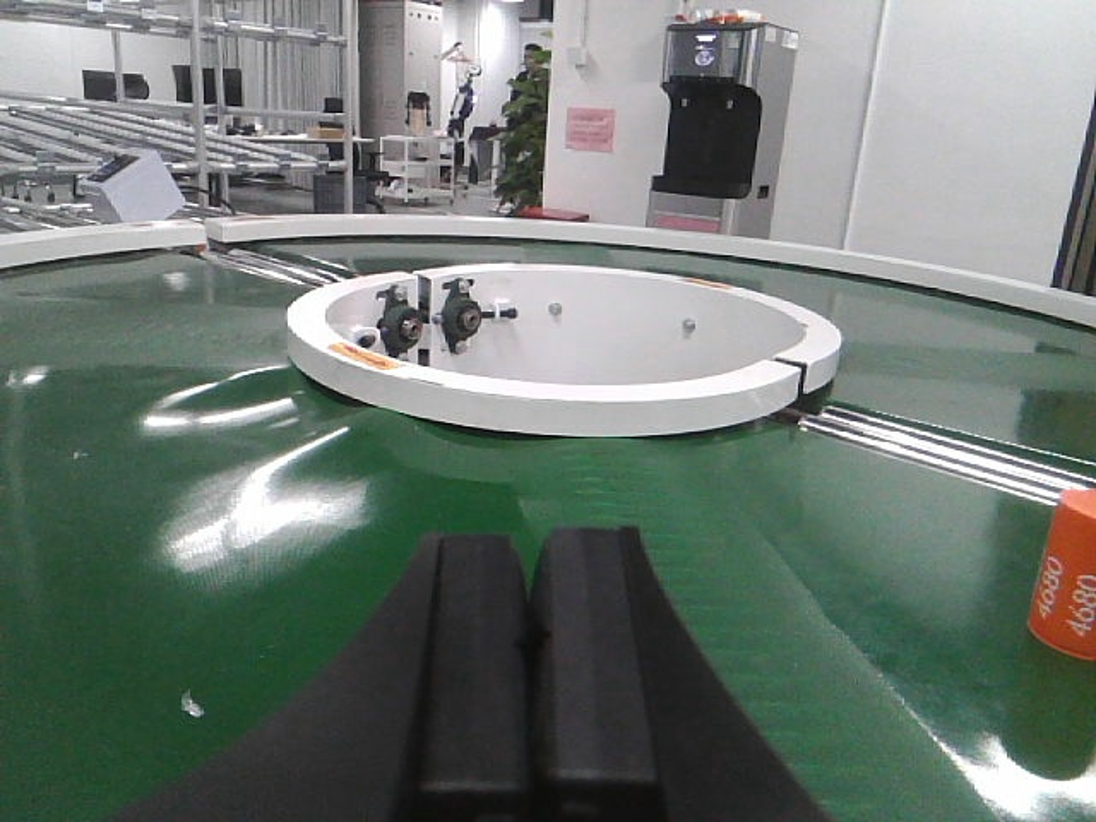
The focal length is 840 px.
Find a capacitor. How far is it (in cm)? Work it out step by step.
Location: (1066, 574)
Edges: (1062, 494), (1062, 653)
Apparent span = 653 - 494 = 159 px
True span ~ 8.2 cm
Depth = focal length * true span / apparent span = 840 * 8.2 / 159 = 43.3 cm
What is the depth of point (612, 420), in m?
0.66
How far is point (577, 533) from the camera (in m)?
0.11
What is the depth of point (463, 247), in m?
1.56
